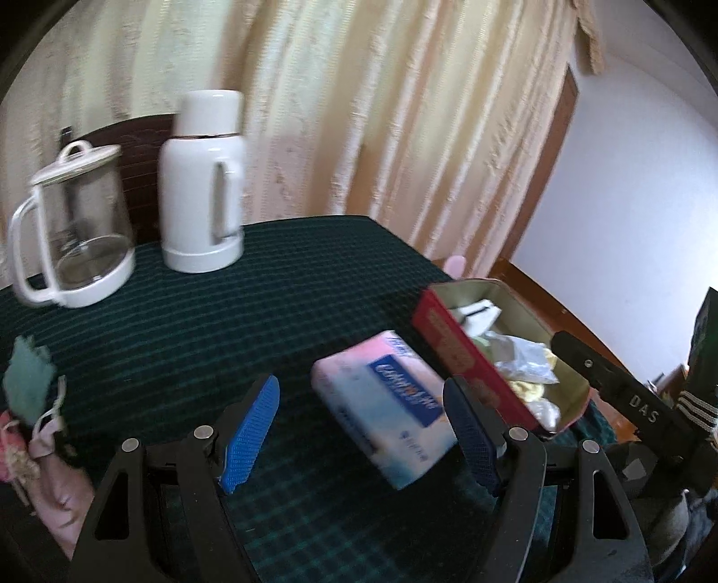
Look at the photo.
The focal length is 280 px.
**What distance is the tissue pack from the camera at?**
It's about 203 mm away.

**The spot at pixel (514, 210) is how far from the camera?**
Somewhere near 1287 mm.

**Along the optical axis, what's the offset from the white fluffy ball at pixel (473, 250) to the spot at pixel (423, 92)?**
I don't see the white fluffy ball anywhere in the frame.

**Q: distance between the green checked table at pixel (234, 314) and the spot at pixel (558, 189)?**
About 2645 mm apart.

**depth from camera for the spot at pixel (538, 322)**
I'd estimate 370 mm.

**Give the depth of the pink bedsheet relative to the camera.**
No pink bedsheet in view, so I can't say.

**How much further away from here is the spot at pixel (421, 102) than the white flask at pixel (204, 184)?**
The gap is 311 mm.

